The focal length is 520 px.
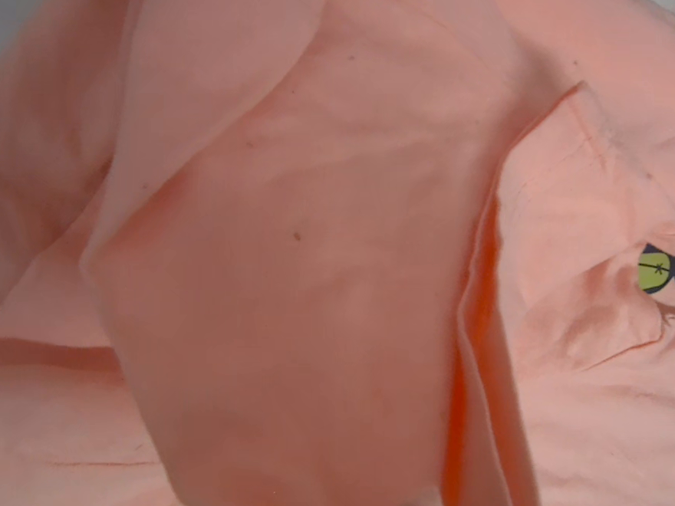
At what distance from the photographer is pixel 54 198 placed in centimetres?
15.0

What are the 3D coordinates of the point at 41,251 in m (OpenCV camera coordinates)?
(-0.075, 0.000, 0.148)

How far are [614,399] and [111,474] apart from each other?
0.659 ft

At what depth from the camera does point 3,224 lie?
0.469ft

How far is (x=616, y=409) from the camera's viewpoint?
22.1 centimetres

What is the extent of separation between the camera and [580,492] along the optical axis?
0.715 ft

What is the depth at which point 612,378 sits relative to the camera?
0.712 feet

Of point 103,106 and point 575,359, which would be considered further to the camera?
point 575,359

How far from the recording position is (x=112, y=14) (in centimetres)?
15.1

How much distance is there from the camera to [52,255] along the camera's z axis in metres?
0.148

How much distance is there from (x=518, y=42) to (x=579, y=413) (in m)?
0.150

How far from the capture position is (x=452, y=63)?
0.582 ft

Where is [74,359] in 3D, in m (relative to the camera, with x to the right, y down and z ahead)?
(-0.070, 0.028, 0.154)

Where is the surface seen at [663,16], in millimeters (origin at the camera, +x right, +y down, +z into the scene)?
(138, -94, 202)

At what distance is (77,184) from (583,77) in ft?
0.591

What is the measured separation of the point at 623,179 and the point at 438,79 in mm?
86

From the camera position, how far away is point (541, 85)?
0.190 meters

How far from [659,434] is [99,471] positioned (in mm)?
235

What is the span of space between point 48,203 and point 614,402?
0.227m
